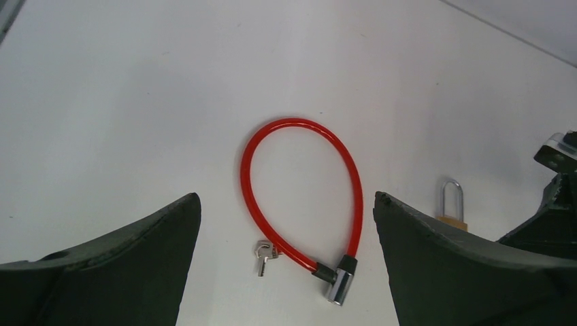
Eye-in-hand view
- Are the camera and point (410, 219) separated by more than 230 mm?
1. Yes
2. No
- 2.
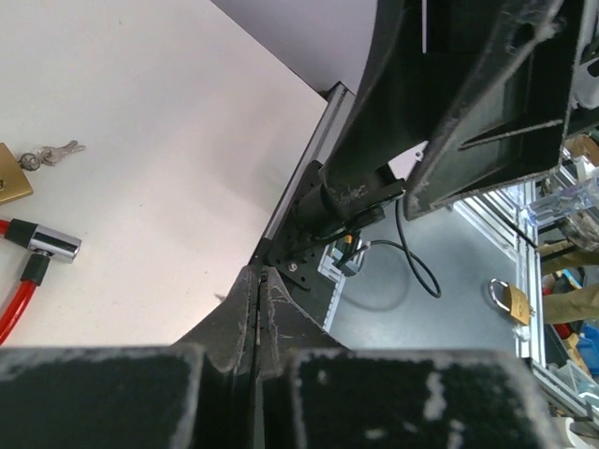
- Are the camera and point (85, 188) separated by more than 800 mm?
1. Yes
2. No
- 2.
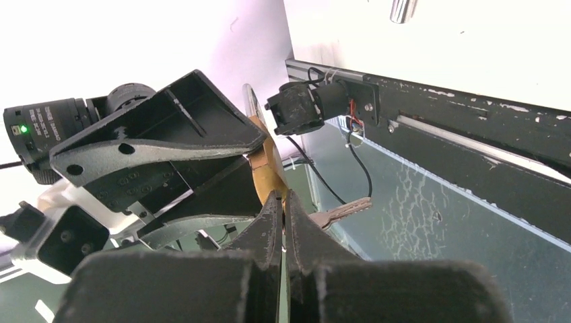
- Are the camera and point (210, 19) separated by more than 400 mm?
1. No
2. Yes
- 2.
